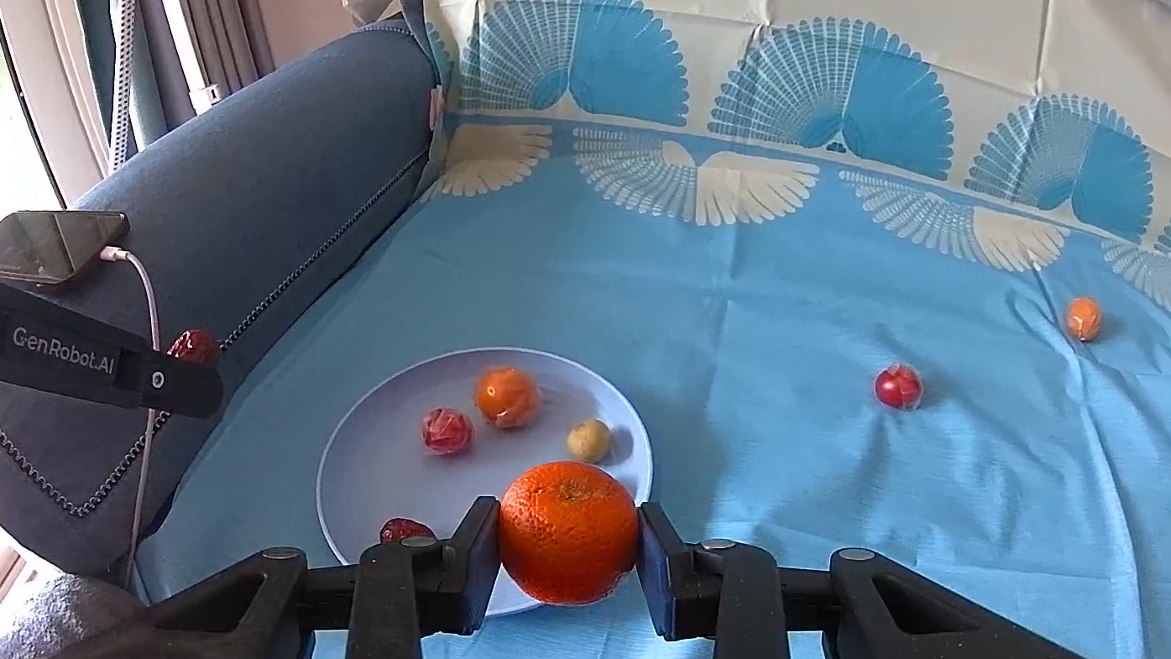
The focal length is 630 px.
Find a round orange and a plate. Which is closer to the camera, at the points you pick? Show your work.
Round orange: pixel (567, 519), depth ≈ 12.8 cm
Plate: pixel (376, 470), depth ≈ 38.0 cm
Compare the depths: 12.8 < 38.0
Answer: round orange
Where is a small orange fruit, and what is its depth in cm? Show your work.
Location: (507, 394)
Edges: (477, 403), (539, 391)
Size in pixels = √((539 − 477)² + (403 − 391)²) = 63 px
Real size ≈ 4.0 cm
Distance from the camera = focal length × real size ÷ size in pixels = 630 × 4.0 ÷ 63 = 40.0 cm
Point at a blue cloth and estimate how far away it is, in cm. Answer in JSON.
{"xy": [1062, 481], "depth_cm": 33.7}
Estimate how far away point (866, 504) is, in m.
0.348
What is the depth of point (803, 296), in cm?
49.7
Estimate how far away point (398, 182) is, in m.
0.644
